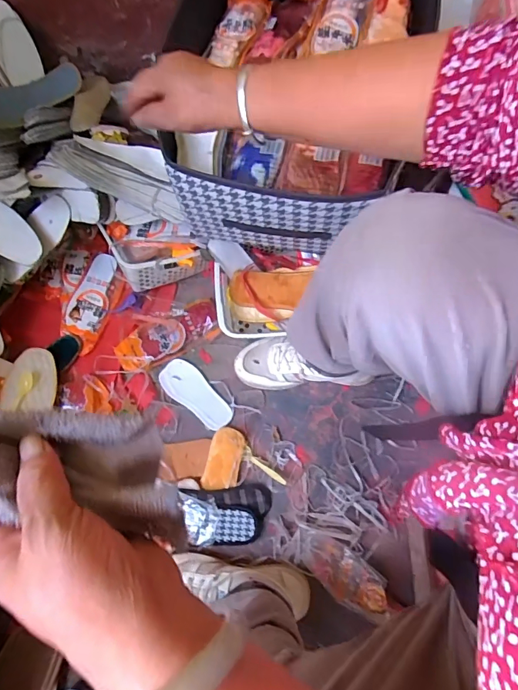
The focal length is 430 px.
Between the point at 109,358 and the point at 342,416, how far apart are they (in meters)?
0.43

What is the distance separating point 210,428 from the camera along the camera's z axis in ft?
2.41

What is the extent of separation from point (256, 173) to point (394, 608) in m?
0.65

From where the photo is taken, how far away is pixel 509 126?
295mm

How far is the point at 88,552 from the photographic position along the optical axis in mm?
179

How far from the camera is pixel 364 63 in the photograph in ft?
1.06

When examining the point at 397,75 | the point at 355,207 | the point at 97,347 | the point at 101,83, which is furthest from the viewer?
the point at 101,83

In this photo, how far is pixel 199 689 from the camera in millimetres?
170

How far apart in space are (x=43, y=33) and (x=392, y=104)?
908 millimetres

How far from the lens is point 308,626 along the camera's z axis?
2.096ft

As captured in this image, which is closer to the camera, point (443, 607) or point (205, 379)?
point (443, 607)

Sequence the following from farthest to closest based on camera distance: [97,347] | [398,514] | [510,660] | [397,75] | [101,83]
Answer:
1. [101,83]
2. [97,347]
3. [398,514]
4. [397,75]
5. [510,660]

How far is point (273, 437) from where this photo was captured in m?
0.72

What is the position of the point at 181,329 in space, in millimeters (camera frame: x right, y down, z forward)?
(-144, -28, 780)

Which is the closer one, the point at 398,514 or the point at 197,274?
the point at 398,514

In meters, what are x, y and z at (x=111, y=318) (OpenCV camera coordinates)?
(-0.283, -0.050, 0.799)

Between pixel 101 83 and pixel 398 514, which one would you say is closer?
pixel 398 514

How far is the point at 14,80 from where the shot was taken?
0.84 metres

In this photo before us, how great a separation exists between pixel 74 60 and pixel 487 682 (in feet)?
3.92

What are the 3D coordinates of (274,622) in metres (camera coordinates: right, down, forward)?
(0.015, 0.291, 0.449)

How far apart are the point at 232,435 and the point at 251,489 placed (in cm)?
9.1

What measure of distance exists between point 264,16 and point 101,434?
0.73m

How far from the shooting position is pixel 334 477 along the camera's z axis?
0.71 m
